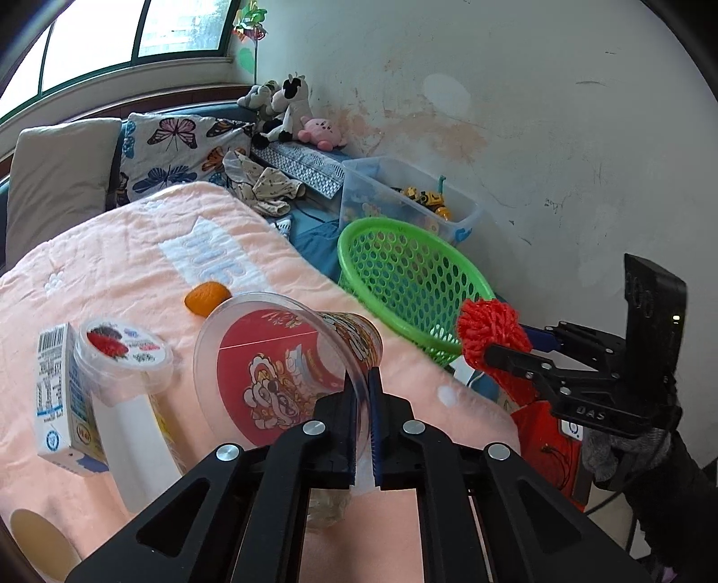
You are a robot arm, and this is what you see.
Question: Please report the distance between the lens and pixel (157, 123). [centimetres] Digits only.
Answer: 65.1

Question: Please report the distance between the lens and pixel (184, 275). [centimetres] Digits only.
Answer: 27.4

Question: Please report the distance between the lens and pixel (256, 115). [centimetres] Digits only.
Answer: 102.6

